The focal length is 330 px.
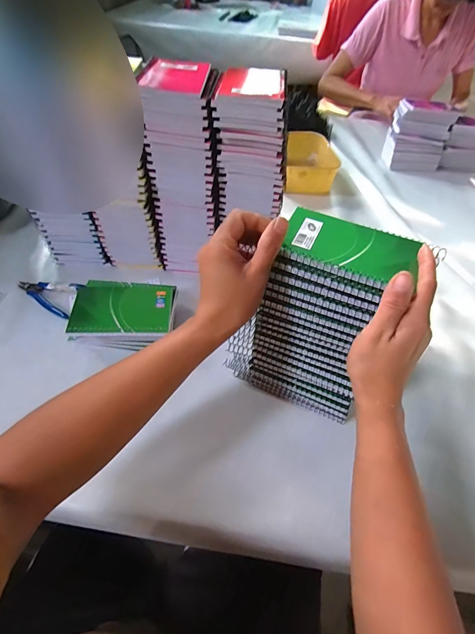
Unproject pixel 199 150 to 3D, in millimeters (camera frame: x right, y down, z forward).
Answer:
(-50, -218, 432)

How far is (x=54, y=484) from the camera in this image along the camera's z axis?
0.844 feet

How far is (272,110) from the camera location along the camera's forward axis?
40.5cm

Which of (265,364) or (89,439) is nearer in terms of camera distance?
(89,439)

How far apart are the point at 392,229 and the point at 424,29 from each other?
864mm

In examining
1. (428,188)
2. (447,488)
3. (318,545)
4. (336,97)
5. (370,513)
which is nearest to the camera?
(370,513)

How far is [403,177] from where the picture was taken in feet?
2.93

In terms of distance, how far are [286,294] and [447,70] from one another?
135.9 centimetres

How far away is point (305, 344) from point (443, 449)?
0.24m

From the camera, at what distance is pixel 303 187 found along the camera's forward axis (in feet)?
2.57

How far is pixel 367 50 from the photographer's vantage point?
1.13m

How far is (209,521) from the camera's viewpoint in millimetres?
362

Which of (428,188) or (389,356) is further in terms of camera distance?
(428,188)

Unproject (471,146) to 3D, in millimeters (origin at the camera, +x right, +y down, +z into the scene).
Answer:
(621, -454, 878)

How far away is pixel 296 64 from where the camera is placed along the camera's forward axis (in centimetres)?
210.6

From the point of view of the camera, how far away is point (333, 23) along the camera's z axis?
1.59 meters

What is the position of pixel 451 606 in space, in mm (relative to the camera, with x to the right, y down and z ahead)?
(153, 207, 236)

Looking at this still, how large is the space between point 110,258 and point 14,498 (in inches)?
16.60

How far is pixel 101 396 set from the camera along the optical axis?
272 mm

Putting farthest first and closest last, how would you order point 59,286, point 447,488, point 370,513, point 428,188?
point 428,188, point 59,286, point 447,488, point 370,513

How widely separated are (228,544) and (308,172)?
2.394ft

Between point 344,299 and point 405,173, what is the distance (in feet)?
2.66
